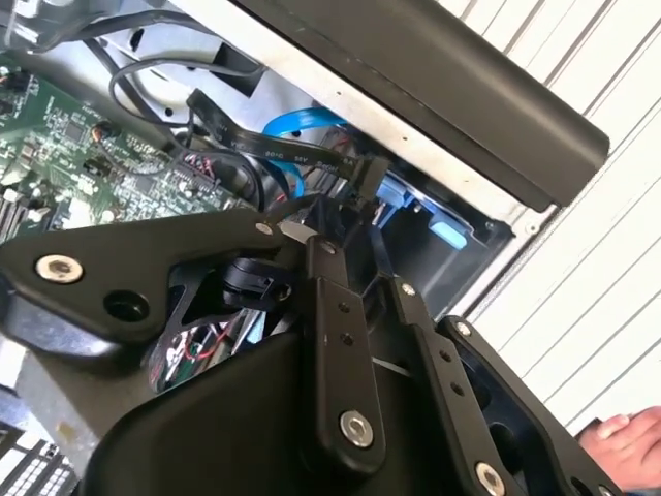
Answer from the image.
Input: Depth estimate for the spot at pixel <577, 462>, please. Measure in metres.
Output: approximately 0.086 metres
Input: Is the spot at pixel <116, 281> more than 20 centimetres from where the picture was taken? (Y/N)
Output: N
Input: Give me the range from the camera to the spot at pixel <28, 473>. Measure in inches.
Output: approximately 15.8 inches
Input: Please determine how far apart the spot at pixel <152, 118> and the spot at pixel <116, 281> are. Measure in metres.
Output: approximately 0.262 metres
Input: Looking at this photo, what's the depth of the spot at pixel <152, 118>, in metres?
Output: approximately 0.298 metres
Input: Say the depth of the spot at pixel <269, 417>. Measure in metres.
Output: approximately 0.070 metres
